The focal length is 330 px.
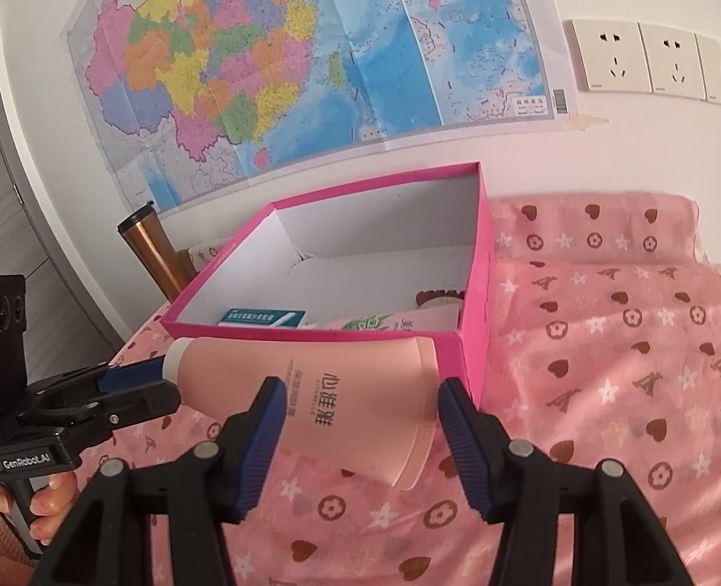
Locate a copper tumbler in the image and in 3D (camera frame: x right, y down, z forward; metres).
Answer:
(151, 253), at (-0.385, -0.075, 0.526)

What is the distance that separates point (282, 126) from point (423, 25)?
0.239 m

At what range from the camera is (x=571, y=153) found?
0.301 metres

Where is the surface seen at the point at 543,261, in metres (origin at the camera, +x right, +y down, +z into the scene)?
(0.209, -0.037, 0.340)

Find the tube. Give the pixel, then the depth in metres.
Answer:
(351,394), 0.122 metres

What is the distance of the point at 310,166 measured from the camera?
449 millimetres

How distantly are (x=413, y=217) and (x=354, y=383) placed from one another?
0.998 ft

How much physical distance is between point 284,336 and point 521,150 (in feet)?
1.064

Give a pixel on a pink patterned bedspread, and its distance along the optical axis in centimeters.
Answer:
(616,394), 18.5 centimeters

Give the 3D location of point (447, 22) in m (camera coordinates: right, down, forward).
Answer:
(0.093, -0.292, 0.262)

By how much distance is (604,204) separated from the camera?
29.5 centimetres

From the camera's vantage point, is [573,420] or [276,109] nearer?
[573,420]

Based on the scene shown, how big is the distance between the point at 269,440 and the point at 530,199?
368 mm

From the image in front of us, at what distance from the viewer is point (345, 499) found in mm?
205

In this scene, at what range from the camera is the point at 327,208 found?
0.427 m

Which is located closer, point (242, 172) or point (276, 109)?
point (276, 109)

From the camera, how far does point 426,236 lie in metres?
0.404

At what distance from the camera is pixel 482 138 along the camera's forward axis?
33.8cm

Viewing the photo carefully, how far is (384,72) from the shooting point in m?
0.326

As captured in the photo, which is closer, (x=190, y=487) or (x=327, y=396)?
(x=190, y=487)

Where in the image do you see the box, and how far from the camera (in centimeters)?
(474, 285), 19.4 centimeters
